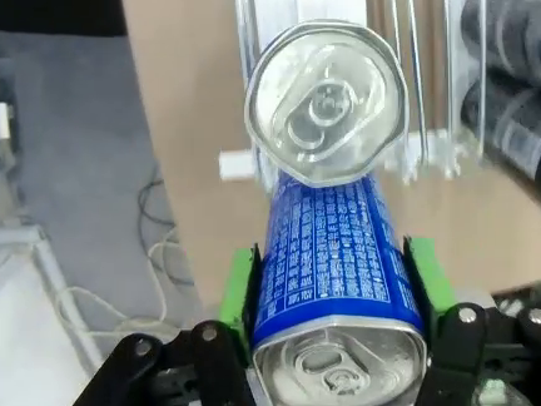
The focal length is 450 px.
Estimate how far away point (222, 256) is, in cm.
31.7
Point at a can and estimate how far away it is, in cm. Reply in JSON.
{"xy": [337, 333], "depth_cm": 10.7}
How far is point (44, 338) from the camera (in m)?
1.233
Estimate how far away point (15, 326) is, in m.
1.113
